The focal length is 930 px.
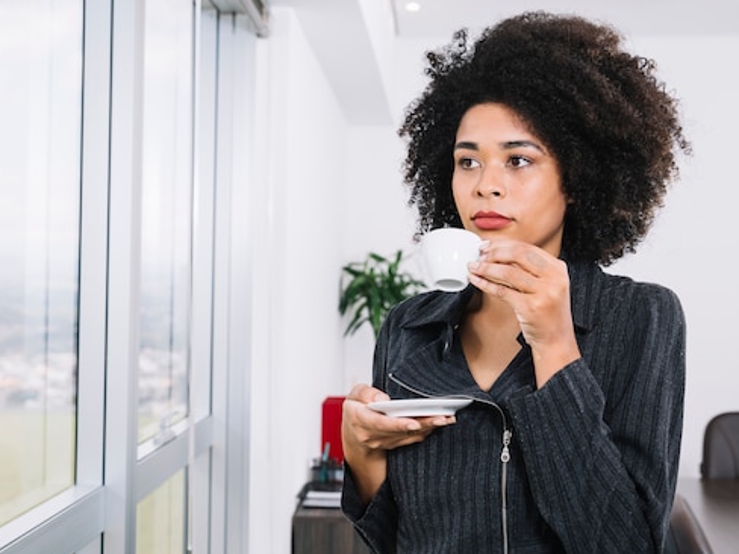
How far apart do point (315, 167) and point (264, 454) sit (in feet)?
4.71

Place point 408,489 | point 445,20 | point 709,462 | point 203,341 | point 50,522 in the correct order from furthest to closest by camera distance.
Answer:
point 445,20, point 709,462, point 203,341, point 50,522, point 408,489

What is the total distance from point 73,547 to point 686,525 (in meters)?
1.64

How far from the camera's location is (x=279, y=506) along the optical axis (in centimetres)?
322

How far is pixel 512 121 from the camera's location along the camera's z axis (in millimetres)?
1270

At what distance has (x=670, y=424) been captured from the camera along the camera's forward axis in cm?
112

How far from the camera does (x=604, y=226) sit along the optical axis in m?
1.32

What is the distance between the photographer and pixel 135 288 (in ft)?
6.55

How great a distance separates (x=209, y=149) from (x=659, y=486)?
2.20 m

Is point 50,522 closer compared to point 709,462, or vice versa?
point 50,522

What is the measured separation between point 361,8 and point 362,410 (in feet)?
7.97

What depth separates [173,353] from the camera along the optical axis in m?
2.57

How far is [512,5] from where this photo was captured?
5050 millimetres

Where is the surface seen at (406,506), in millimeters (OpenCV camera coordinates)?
(48, 298, 1211)

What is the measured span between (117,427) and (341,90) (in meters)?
3.14

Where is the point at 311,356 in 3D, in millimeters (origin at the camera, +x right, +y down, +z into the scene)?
(-250, 341, 3993)

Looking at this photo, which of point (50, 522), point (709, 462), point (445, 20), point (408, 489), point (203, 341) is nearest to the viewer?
point (408, 489)

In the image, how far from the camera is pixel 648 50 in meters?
5.64

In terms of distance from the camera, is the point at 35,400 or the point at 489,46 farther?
the point at 35,400

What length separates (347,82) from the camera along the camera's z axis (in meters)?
4.60

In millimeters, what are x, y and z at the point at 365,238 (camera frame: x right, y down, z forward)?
(-23, -237, 5710)

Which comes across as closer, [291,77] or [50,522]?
[50,522]

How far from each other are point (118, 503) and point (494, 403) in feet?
3.66
